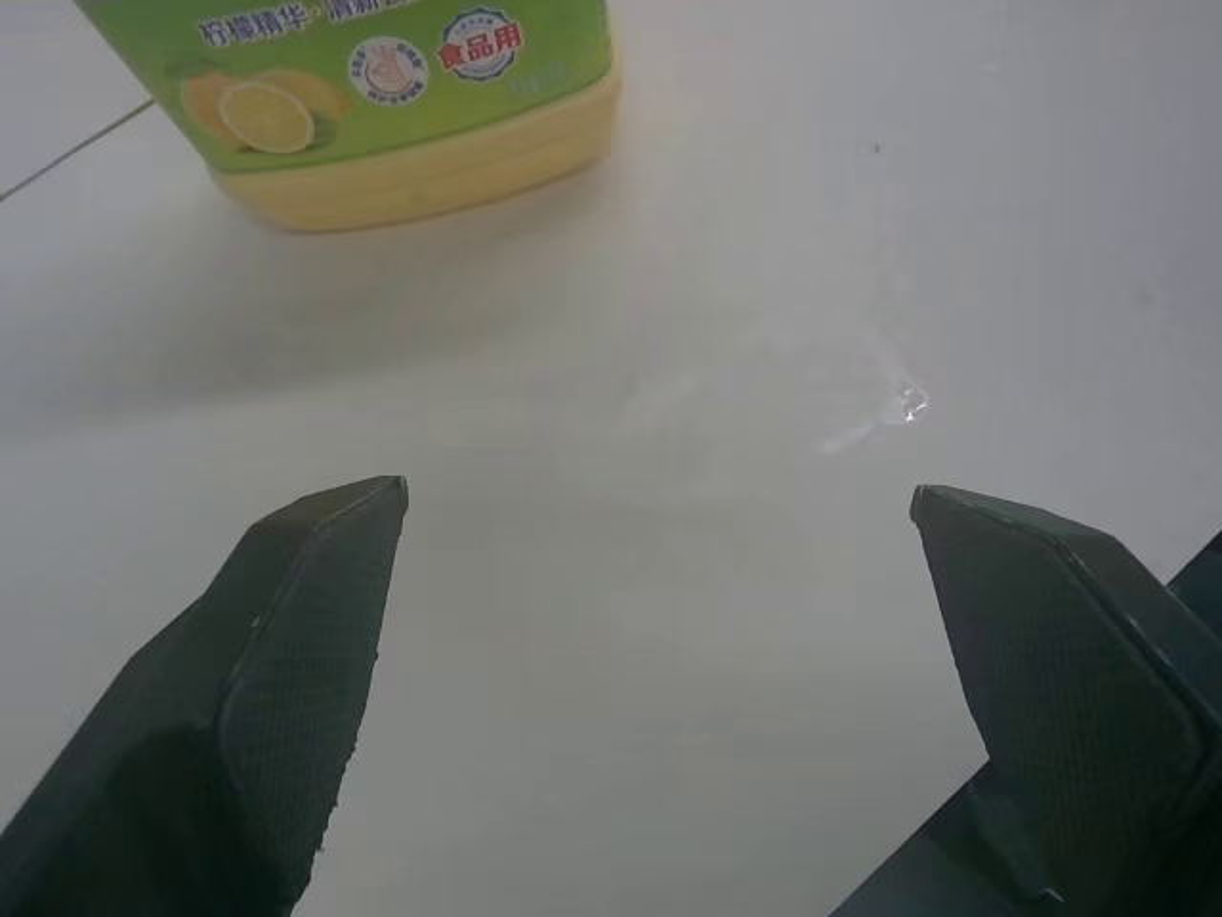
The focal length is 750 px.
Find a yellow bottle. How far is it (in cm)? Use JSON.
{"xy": [384, 115], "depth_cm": 22.5}
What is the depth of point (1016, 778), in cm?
7.5
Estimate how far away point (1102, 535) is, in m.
0.072
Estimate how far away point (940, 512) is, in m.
0.094
